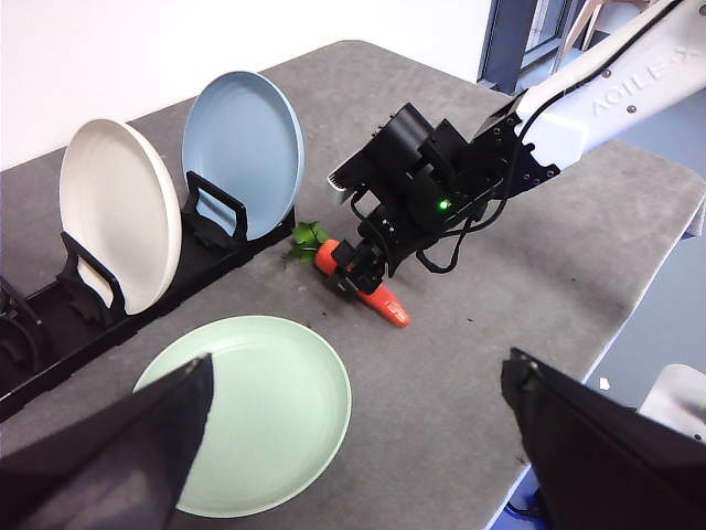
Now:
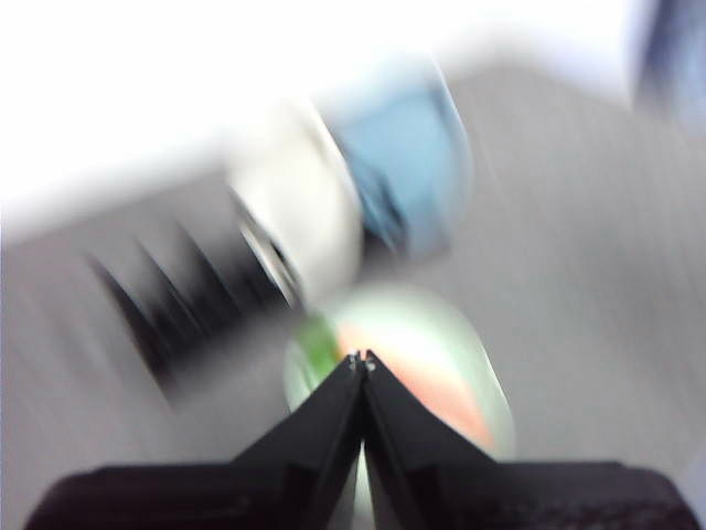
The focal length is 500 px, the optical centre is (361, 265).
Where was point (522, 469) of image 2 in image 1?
on the gripper
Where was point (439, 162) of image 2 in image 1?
[264, 125]
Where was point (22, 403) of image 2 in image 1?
out of view
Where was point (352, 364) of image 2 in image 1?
on the gripper
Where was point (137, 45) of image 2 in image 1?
out of view
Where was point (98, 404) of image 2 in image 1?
out of view
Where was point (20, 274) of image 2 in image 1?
out of view
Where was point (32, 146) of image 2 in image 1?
out of view
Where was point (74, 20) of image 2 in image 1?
out of view
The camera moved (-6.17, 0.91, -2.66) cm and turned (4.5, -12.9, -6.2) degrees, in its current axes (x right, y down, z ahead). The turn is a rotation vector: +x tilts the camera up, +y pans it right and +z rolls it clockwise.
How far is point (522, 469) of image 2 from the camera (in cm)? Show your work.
In image 1: it moves with the camera, so can't triangulate
Estimated depth ~ 5.6 cm
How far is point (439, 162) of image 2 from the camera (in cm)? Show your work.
In image 1: (264, 125)
Lens distortion: small
Corrected for the turn = (264, 125) rotated by (-4.5, 12.9, 6.2) degrees = (391, 165)
Shift in x = 391 - 439 = -48 px
Pixels from centre = 391 - 361 = 30 px
Depth = (focal length * move right - pixels from centre * move ahead) / shift = (500 * (-6.17) - 30 * (-2.66)) / (-48) = (-3085 - (-79.8)) / (-48) = -3005.2 / (-48) = 62.6 cm
